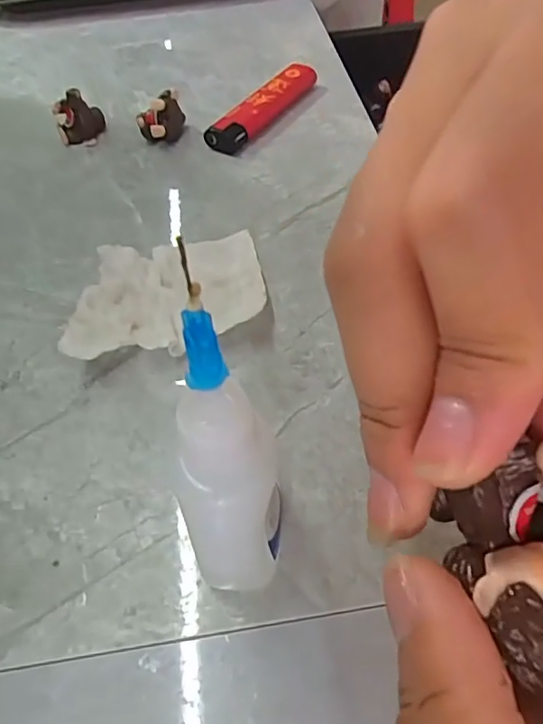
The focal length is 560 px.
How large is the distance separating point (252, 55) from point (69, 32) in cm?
13.8

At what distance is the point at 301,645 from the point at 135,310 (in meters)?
0.126

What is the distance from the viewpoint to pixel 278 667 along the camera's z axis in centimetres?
13.5

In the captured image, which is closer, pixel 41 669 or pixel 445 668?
pixel 445 668

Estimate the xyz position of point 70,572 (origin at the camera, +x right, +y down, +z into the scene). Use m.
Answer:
(-0.055, 0.057, 0.151)

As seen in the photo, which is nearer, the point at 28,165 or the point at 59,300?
the point at 59,300

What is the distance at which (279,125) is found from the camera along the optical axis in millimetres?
284

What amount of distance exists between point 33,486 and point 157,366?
54 millimetres

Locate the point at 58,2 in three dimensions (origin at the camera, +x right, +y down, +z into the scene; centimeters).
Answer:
(-14.7, -24.8, 38.3)

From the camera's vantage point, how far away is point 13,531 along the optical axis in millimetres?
159

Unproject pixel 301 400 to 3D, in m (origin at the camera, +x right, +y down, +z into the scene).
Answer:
(0.010, 0.012, 0.180)

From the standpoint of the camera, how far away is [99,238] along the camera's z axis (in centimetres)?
23.7

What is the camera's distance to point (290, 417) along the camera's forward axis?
0.581 feet

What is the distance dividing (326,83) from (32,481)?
259mm

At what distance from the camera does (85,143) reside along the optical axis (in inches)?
11.20

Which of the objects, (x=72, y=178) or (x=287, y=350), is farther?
(x=72, y=178)

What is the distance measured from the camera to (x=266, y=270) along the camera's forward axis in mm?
220

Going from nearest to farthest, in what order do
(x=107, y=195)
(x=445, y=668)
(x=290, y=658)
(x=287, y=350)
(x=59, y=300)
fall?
(x=445, y=668)
(x=290, y=658)
(x=287, y=350)
(x=59, y=300)
(x=107, y=195)

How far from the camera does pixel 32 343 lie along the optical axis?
0.205m

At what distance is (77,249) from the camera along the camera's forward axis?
0.234 metres

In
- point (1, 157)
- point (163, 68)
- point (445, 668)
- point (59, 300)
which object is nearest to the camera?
point (445, 668)

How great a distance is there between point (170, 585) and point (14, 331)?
11.6 cm
